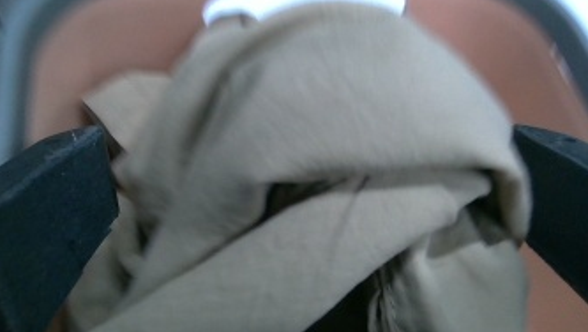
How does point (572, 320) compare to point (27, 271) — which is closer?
point (27, 271)

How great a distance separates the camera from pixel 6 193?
0.184ft

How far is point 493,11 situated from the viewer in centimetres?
16.2

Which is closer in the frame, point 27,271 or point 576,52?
point 27,271

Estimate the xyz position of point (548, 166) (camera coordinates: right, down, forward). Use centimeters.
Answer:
(4.7, 0.0, 7.2)

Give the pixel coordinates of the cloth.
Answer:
[327, 170]

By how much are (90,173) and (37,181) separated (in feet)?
0.047

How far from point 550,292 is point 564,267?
0.399ft

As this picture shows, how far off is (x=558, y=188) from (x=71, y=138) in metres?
0.093

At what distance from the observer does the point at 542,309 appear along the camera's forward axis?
0.172 metres

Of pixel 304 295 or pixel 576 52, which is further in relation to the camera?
pixel 576 52

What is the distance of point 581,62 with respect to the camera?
145 millimetres

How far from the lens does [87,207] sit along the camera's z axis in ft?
0.245

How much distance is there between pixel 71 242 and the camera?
0.070 metres

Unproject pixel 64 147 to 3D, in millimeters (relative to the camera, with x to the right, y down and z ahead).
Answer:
(-43, -3, 71)

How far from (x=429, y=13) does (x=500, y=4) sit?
1.09 inches

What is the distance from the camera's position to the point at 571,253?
0.069 meters

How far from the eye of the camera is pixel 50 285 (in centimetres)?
6.4
